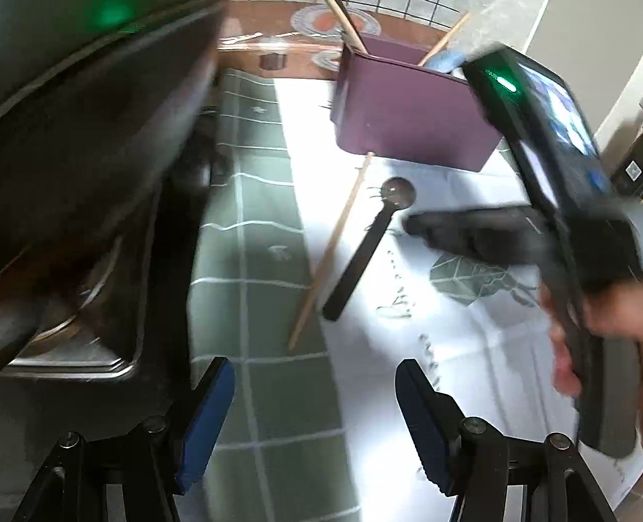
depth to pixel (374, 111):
26 cm
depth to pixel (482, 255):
12 cm
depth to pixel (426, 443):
8 cm
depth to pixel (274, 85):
35 cm
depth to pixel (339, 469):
14 cm
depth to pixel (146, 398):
15 cm
